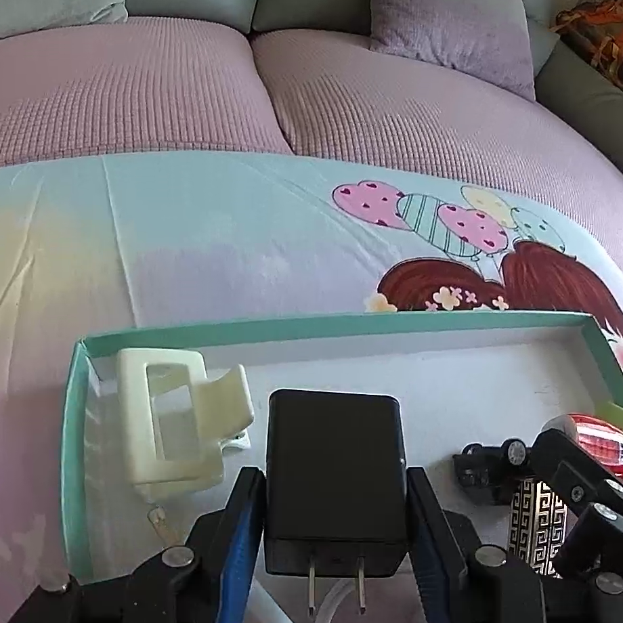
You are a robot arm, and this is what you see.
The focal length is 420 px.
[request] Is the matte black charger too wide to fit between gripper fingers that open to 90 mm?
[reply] No.
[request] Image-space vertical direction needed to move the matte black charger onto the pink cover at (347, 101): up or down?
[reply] Up.
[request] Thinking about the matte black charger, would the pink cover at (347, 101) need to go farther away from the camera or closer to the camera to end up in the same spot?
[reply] Closer.
